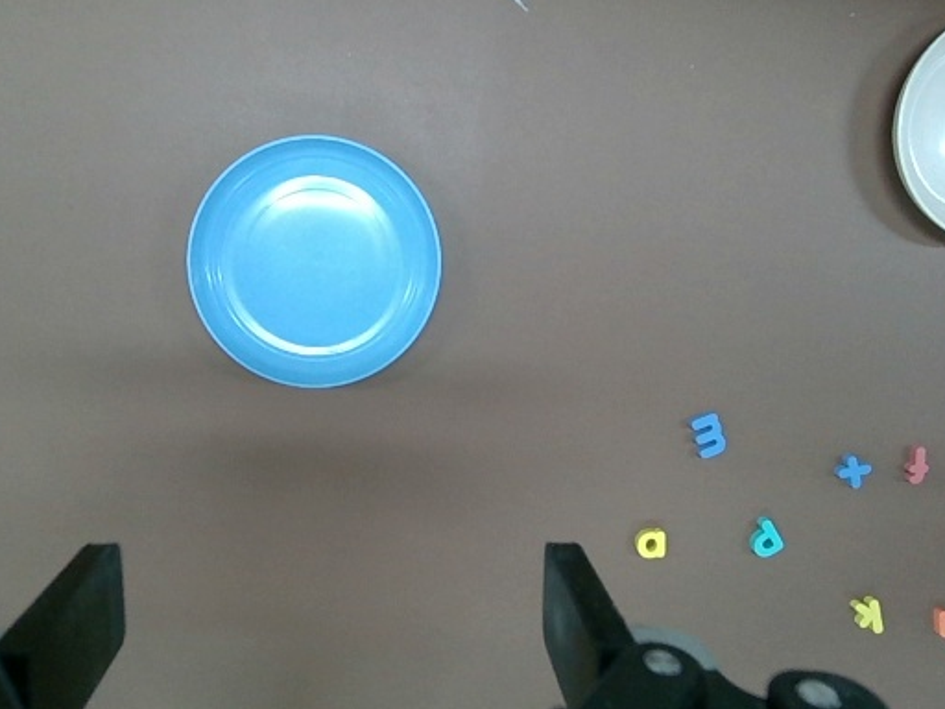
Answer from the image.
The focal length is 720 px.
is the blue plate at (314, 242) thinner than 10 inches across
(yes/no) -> yes
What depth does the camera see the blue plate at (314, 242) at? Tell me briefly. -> In camera coordinates, the blue plate at (314, 242) has a depth of 22.6 inches.
